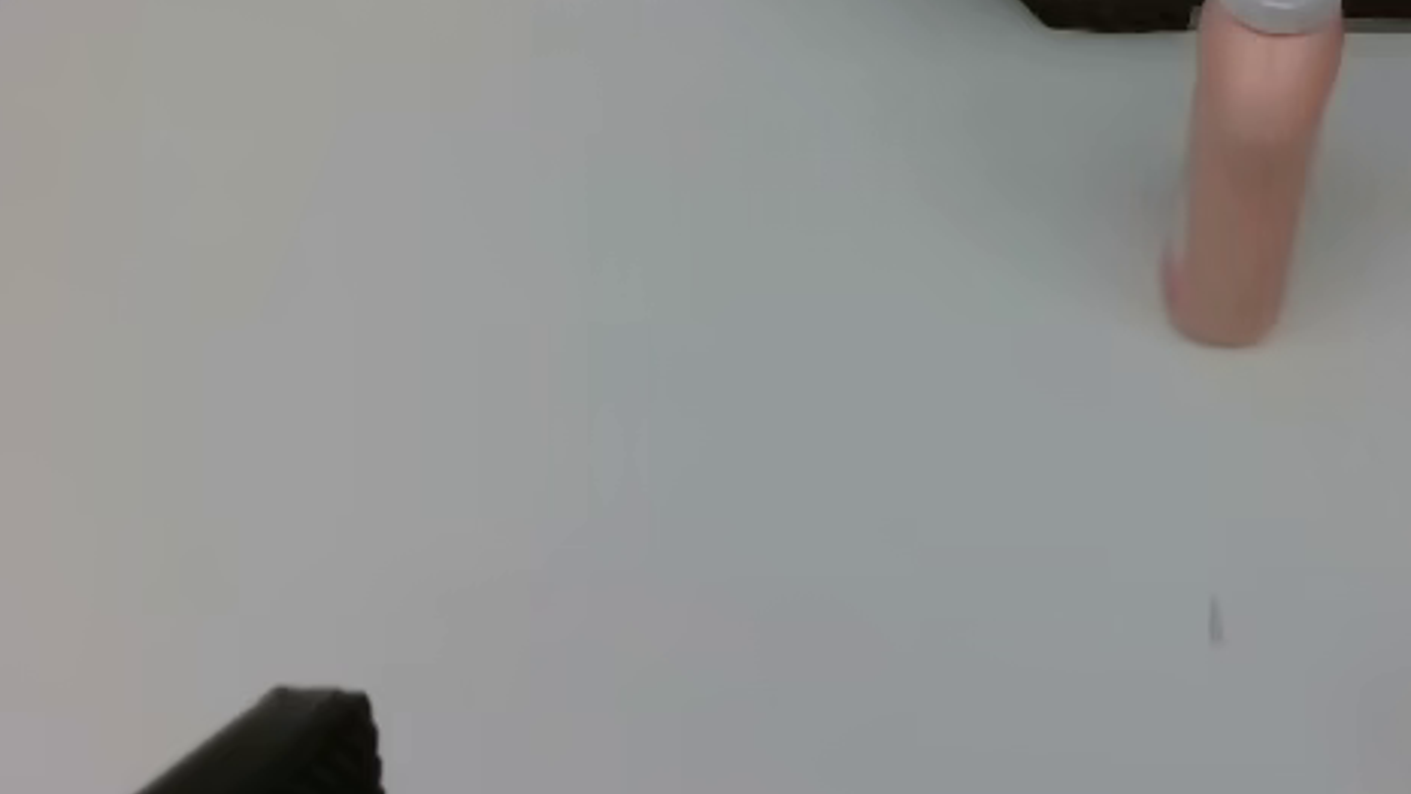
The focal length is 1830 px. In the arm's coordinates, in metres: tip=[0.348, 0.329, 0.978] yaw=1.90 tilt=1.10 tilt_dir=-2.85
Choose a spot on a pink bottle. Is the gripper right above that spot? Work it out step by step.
Pink bottle: pixel (1258, 128)
Where the gripper would land: below the picture
Error right in the picture ~ 0.084 m
Error up in the picture ~ 0.231 m
Picture right, in the arm's axes = (cos(yaw), sin(yaw)) = (cos(1.90), sin(1.90)) = (-0.323, 0.946)
Picture up, in the arm's axes = (-sin(yaw), cos(yaw)) = (-0.946, -0.323)
Move = error right * picture right + error up * picture up = 0.084 * (-0.323, 0.946) + 0.231 * (-0.946, -0.323) = (-0.246, 0.005) m
Target = tip + move = (0.348, 0.329) + (-0.246, 0.005) = (0.102, 0.334) m
Distance to move = sqrt((-0.246)**2 + 0.005**2) = 0.246 m
Lined up (within 0.02 m)? 0.246 >= 0.02, so no
